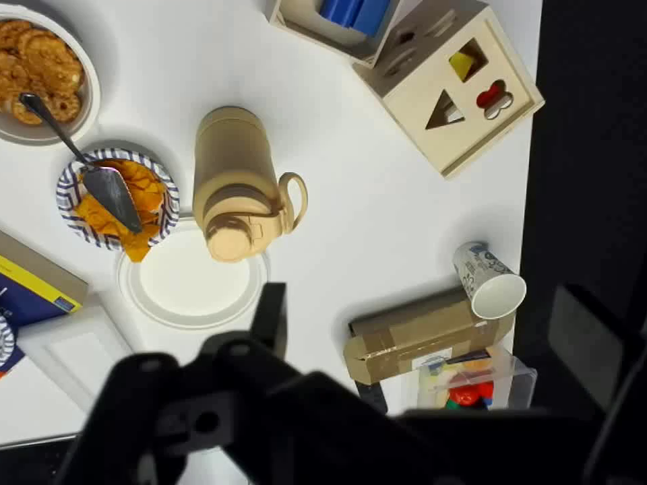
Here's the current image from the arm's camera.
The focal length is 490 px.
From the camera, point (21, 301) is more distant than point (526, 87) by 0.128 m.
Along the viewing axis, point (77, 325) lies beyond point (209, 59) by 0.101 m.
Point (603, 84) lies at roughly 1.651 m from the camera.
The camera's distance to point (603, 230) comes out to 1.984 m.
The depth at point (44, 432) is 0.860 m.
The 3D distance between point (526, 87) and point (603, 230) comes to 1.699 m.
